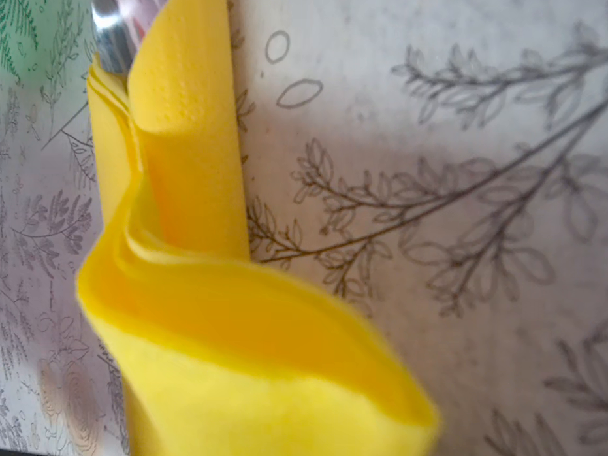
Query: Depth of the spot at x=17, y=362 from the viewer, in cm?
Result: That's 22.6 centimetres.
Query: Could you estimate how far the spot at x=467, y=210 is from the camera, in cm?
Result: 6.8 centimetres or so.
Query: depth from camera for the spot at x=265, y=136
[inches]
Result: 3.7 inches or so.
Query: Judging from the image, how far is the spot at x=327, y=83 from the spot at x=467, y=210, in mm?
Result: About 34 millimetres apart.
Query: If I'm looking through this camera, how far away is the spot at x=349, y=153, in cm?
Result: 8.1 centimetres, roughly.
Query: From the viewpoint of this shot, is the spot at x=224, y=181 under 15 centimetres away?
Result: yes
